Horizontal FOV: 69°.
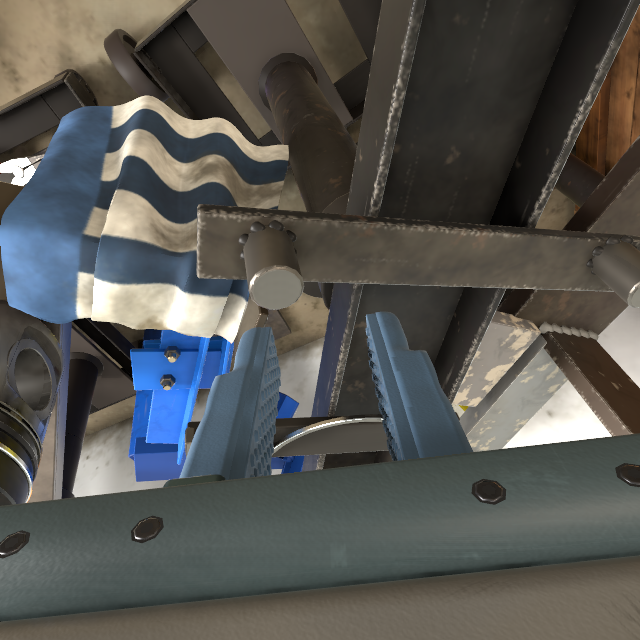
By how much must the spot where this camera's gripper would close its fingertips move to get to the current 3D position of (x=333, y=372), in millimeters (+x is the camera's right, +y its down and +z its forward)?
(8, 24, 128)

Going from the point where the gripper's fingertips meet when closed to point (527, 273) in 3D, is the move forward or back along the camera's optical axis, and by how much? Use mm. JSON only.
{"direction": "forward", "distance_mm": 84}

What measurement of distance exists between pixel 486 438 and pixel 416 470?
0.426 m

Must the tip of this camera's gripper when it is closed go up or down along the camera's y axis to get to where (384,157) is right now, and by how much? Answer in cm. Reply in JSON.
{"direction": "up", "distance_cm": 7.8}

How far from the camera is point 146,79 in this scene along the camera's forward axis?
576 mm

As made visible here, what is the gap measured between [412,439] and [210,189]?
0.895ft

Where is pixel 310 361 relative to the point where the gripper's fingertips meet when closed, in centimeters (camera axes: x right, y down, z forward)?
(-2.1, 8.2, 85.2)

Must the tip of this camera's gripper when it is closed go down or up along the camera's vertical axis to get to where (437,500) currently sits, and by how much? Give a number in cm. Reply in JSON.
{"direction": "down", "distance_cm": 1.7}

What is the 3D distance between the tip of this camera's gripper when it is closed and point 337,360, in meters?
0.119

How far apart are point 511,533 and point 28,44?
78.0 cm

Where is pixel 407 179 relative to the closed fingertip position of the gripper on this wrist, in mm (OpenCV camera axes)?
(45, -82, 78)

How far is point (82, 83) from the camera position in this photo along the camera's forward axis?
24.23 inches

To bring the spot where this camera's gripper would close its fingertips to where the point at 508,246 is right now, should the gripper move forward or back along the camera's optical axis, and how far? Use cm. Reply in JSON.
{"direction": "forward", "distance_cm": 7.0}

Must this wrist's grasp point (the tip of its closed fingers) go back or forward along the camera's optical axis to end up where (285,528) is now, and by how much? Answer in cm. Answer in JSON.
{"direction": "back", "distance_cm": 9.8}

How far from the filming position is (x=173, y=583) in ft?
0.199

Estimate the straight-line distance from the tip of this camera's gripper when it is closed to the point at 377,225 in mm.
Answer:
74

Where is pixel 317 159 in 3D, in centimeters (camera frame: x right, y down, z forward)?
(-0.2, -12.6, 36.7)

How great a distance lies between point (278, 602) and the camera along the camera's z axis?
0.184 feet

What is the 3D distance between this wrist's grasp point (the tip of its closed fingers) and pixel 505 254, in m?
0.125

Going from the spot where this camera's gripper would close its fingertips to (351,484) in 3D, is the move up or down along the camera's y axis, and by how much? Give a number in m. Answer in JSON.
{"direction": "down", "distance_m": 0.017}
